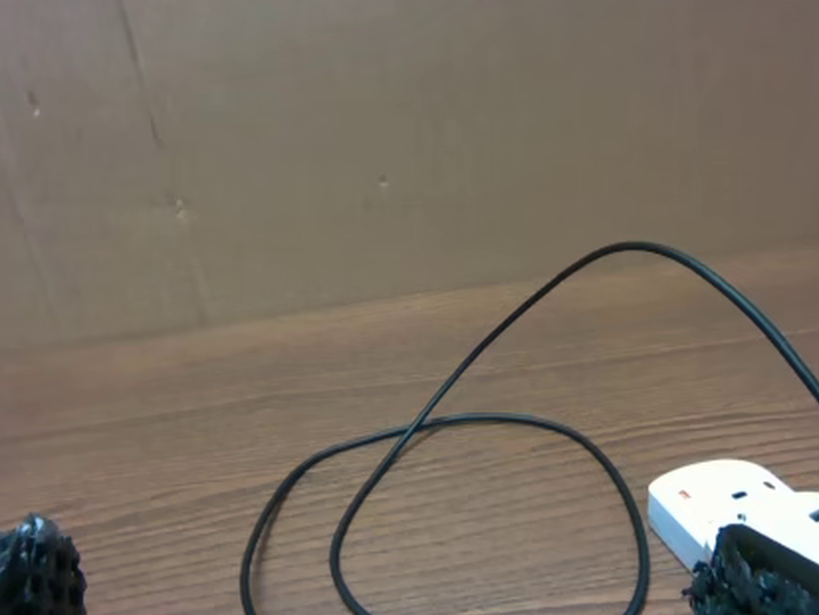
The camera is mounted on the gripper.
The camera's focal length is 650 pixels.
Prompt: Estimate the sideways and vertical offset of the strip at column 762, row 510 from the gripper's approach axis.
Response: right 0.16 metres; down 0.12 metres

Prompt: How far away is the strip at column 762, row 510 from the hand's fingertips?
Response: 0.24 metres

